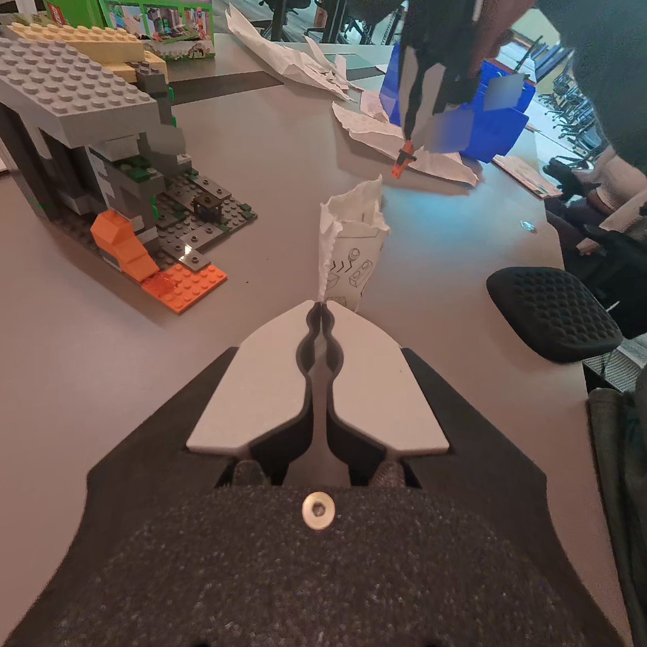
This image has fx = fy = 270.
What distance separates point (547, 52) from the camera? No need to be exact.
~318 cm
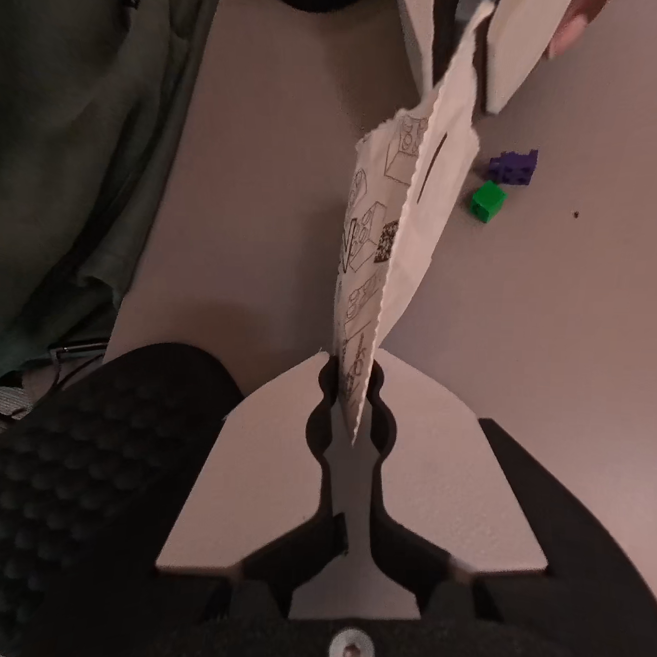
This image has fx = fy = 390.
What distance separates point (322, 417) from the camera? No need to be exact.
~10 cm
